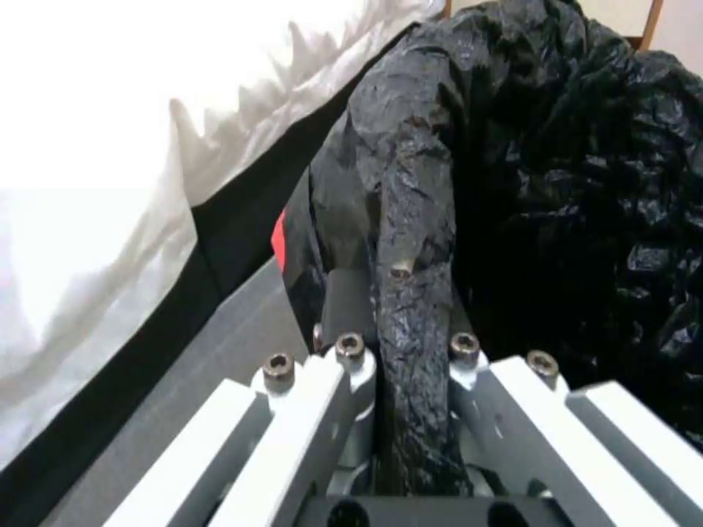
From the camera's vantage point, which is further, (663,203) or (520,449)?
(663,203)

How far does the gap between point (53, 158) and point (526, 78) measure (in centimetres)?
26.1

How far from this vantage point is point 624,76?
156mm

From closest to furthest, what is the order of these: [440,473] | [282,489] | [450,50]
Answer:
1. [282,489]
2. [440,473]
3. [450,50]

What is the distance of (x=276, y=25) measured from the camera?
0.368 m

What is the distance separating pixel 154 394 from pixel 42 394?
154 millimetres

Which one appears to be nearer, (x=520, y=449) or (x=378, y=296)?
(x=520, y=449)

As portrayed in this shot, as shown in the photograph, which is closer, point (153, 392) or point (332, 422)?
point (332, 422)

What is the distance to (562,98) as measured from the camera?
0.156 meters

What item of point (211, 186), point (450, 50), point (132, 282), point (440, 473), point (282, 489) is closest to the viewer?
point (282, 489)

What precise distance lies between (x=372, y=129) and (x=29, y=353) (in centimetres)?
25.5

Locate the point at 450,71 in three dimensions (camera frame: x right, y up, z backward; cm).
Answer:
(3.6, 5.2, -12.7)

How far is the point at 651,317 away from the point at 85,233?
0.338m

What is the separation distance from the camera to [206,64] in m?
0.301

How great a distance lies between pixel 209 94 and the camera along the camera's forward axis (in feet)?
1.007

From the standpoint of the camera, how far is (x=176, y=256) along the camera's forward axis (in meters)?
0.312

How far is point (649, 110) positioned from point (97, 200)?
1.037ft

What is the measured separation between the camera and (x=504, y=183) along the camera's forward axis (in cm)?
17.0

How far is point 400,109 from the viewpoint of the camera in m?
0.117

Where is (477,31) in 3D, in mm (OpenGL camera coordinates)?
(49, 67, -135)

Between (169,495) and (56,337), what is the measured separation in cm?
24.5

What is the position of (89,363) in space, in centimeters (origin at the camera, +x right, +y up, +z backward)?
(-20.2, -5.8, -27.5)

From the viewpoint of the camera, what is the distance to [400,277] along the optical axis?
0.097 m
